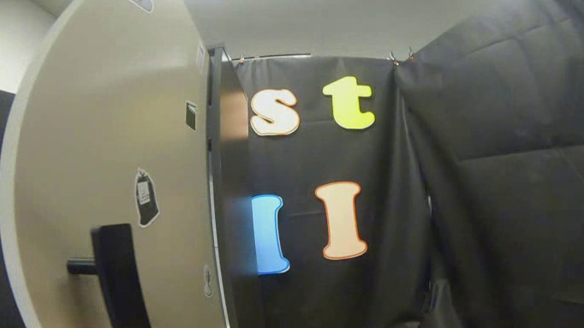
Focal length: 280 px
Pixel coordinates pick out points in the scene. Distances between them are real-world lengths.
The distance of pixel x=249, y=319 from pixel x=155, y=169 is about 39 centimeters.
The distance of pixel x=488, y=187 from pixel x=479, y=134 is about 17 centimeters.
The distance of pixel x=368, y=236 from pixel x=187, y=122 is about 73 centimeters.
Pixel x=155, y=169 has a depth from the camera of 23 centimeters.
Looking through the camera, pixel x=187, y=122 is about 33 centimeters away.
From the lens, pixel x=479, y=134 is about 61 centimeters away.
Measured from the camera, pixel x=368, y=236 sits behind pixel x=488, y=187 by 29 centimeters.
